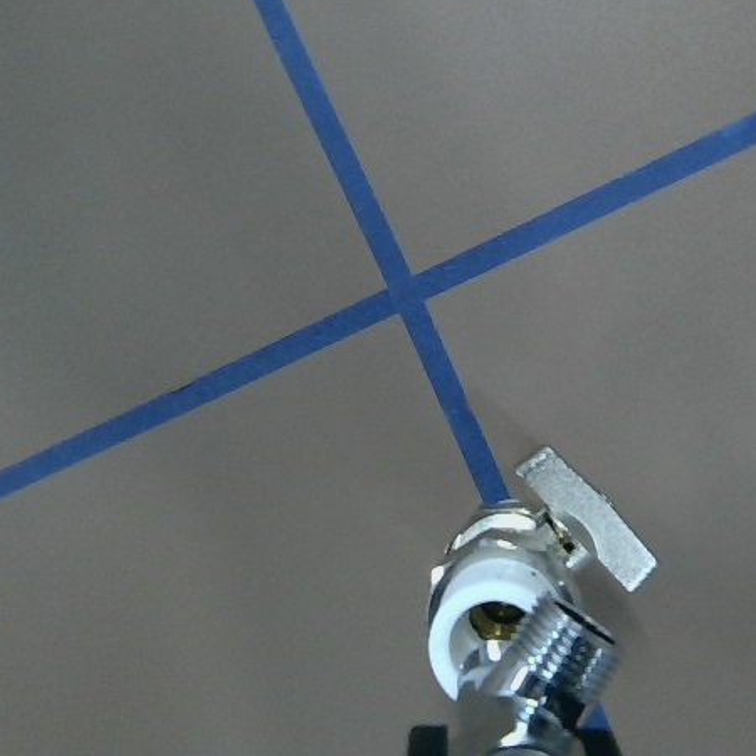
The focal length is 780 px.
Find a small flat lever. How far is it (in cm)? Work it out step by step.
Position in the image: (588, 523)
Opposite edges: (532, 456), (647, 576)
Span in the image = √((647 − 532)² + (576 − 456)²) = 166 px
Actual span ≈ 4.7 cm
Distance = focal length × actual span / span in the image = 780 × 4.7 / 166 = 22.1 cm
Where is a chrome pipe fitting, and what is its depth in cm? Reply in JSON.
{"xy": [563, 666], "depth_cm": 15.1}
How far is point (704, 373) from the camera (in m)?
0.271
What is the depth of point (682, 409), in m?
0.272
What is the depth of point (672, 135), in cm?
27.1
